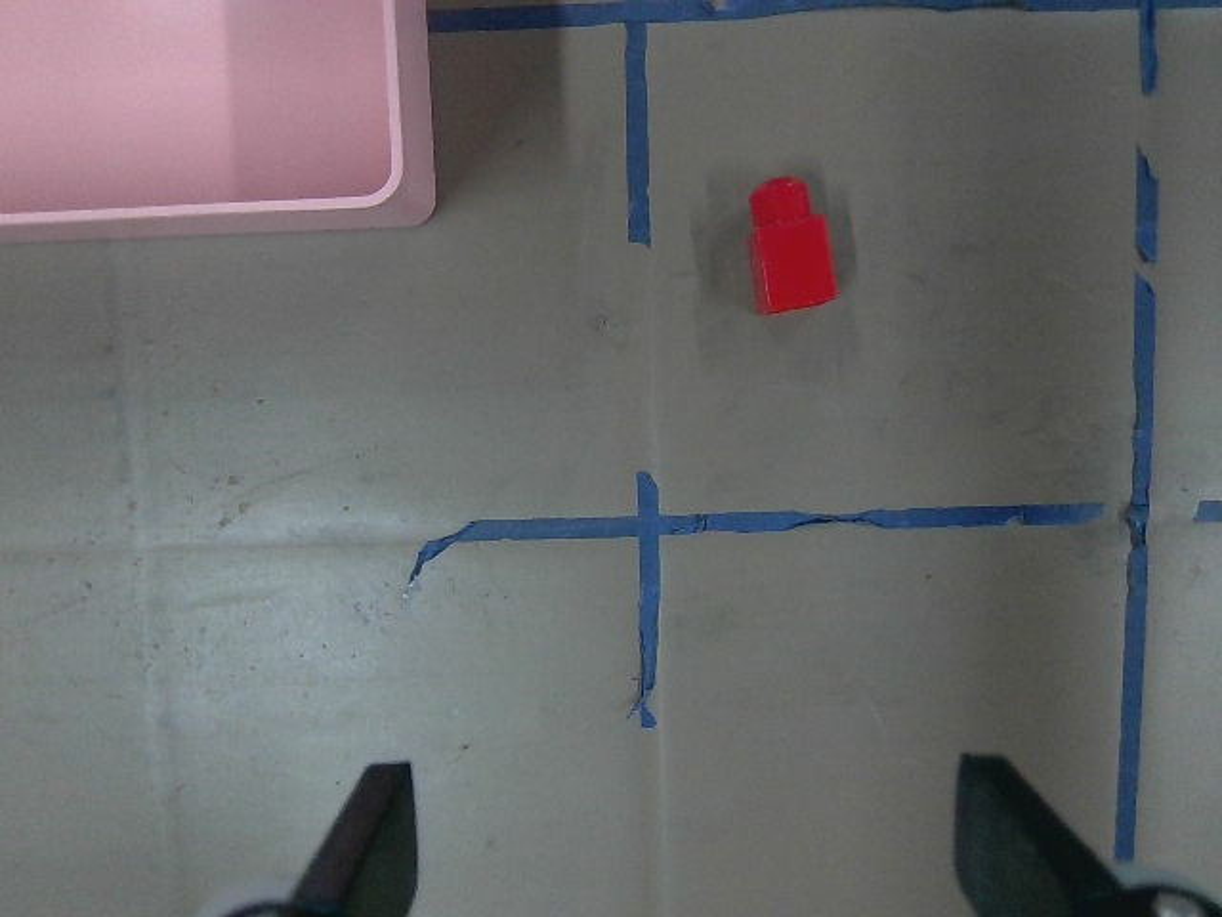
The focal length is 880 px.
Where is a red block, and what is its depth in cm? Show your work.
Location: (791, 243)
Endpoints: (780, 178), (798, 308)
Size in the image = sqrt((798 - 780)^2 + (308 - 178)^2) = 131 px
True size ≈ 6.0 cm
Distance from the camera = focal length * true size / size in the image = 880 * 6.0 / 131 = 40.3 cm
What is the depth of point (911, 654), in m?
0.439
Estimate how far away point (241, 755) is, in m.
0.446
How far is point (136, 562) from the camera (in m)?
0.435
